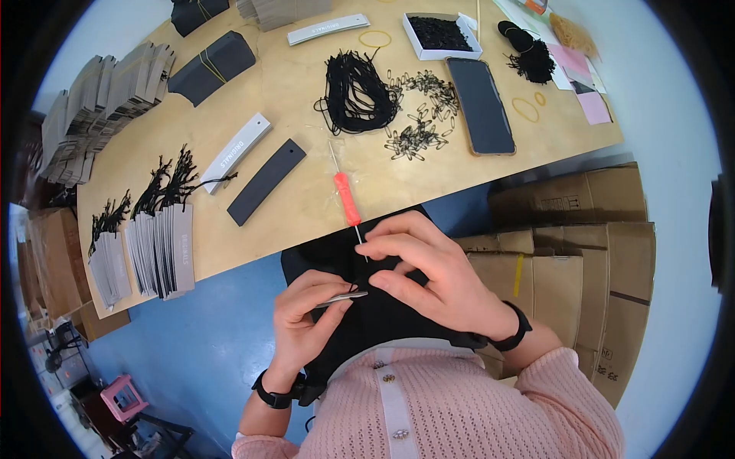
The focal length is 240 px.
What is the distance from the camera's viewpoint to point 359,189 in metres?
0.279

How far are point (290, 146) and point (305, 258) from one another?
0.240m

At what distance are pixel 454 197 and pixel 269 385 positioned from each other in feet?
3.305

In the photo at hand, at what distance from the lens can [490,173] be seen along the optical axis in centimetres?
28.1

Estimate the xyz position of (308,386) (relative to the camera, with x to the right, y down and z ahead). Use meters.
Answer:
(-0.084, 0.210, 0.270)

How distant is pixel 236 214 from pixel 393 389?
0.287m

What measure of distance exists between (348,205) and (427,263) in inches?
5.09

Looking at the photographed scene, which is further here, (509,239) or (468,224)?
(468,224)

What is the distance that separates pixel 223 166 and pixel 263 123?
0.261 ft

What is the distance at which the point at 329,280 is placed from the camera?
9.25 inches

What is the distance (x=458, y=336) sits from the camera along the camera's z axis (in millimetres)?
262

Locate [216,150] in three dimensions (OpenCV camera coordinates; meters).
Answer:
(-0.224, -0.124, 0.277)

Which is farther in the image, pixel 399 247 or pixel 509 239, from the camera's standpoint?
pixel 509 239

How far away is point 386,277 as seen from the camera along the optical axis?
0.194 meters

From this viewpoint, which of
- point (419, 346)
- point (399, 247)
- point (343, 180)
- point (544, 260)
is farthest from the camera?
point (544, 260)

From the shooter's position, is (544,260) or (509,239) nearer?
(544,260)

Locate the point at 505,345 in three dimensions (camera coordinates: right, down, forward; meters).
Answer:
(0.169, 0.136, 0.232)

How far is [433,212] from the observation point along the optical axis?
106.4cm

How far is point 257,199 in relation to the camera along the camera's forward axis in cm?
27.2

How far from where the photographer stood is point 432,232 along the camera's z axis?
0.666ft

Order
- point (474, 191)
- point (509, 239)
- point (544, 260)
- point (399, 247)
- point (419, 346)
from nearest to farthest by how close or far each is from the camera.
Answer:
point (399, 247)
point (419, 346)
point (544, 260)
point (509, 239)
point (474, 191)

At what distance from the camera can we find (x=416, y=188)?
0.283 meters

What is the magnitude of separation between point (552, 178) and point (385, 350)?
82.2 centimetres
